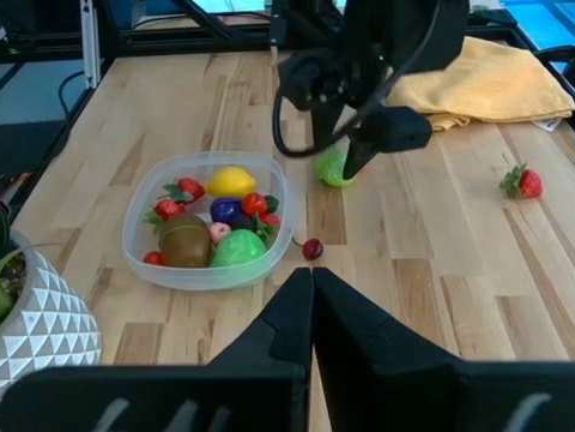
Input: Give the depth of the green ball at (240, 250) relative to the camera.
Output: 368 mm
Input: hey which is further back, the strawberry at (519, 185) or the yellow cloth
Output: The yellow cloth
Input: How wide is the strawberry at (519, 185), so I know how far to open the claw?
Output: 39 mm
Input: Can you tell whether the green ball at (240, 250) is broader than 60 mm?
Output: No
